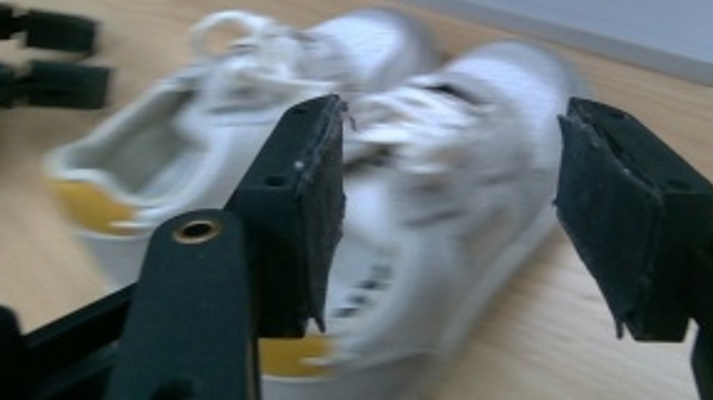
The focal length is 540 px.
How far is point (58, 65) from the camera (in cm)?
27.1
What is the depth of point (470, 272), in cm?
15.4
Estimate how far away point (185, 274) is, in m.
0.06
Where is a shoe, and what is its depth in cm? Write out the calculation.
Location: (160, 165)
Edge pixels: (74, 218), (363, 11)
Span in the image = √((363 − 74)² + (218 − 11)²) = 355 px
Physical span ≈ 13.8 cm
Distance = focal length × physical span / span in the image = 540 × 13.8 / 355 = 21.0 cm
